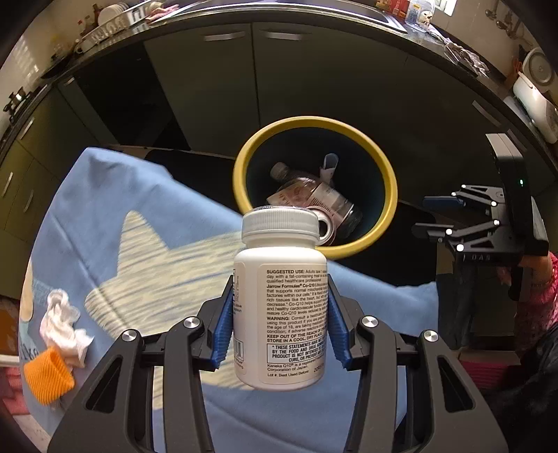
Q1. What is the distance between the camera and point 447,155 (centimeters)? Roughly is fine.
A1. The depth at point 447,155 is 56 cm.

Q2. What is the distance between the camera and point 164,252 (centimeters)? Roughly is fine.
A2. The depth at point 164,252 is 20 cm.

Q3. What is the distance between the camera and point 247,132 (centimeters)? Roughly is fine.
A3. The depth at point 247,132 is 80 cm.

